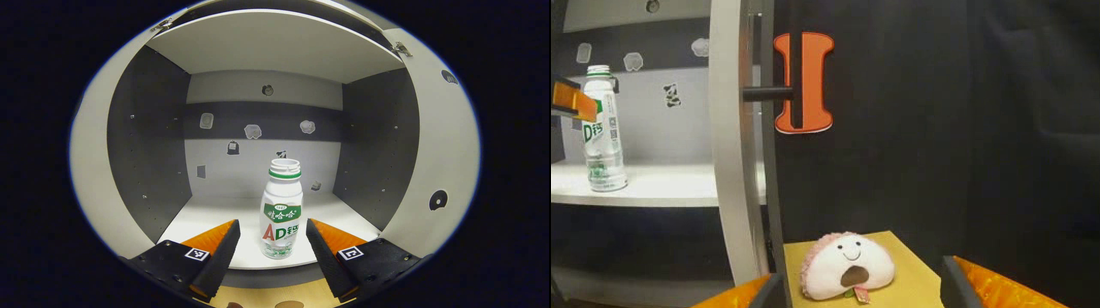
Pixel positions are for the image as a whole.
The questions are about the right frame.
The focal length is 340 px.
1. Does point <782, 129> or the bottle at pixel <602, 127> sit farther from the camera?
Point <782, 129> lies farther out.
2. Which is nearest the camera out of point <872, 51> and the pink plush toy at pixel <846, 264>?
Should be the pink plush toy at pixel <846, 264>.
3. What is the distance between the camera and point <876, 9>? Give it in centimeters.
It's roughly 97.3 cm from the lens.
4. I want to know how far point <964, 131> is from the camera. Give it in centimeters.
Point <964, 131> sits about 109.8 cm away.
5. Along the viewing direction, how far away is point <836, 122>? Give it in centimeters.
Maybe 100.1 cm.
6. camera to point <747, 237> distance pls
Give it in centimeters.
Close to 19.1 cm.
